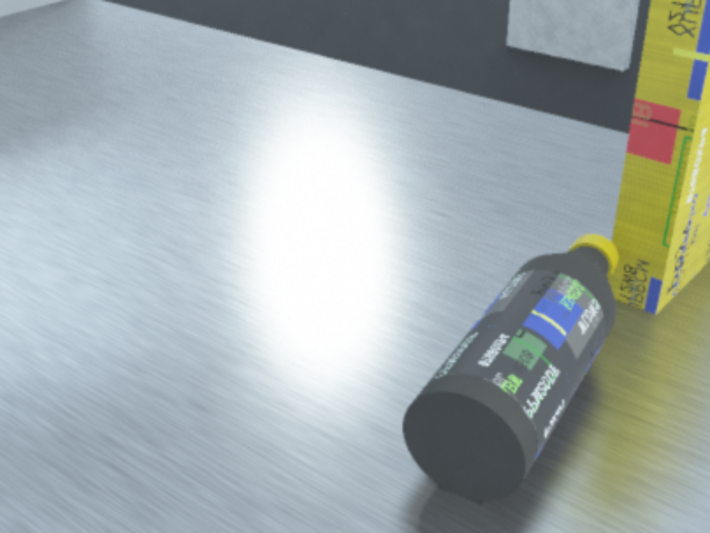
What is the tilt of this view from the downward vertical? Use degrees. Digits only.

59

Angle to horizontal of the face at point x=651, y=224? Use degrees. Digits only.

90

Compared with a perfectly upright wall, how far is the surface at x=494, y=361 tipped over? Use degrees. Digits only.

87

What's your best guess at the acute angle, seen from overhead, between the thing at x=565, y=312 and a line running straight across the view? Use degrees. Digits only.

60

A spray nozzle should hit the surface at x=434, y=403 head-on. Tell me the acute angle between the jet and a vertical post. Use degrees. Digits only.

90

